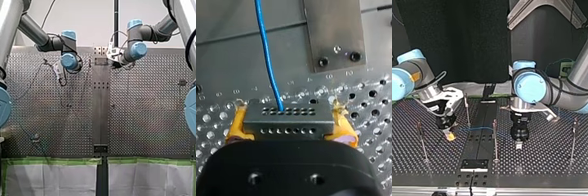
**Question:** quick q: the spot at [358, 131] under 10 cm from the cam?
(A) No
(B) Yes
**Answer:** (A) No

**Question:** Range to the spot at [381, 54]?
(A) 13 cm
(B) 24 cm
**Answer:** (B) 24 cm

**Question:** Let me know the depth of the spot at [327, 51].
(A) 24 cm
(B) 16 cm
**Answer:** (A) 24 cm

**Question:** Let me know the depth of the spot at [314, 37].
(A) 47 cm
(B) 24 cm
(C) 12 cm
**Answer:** (B) 24 cm

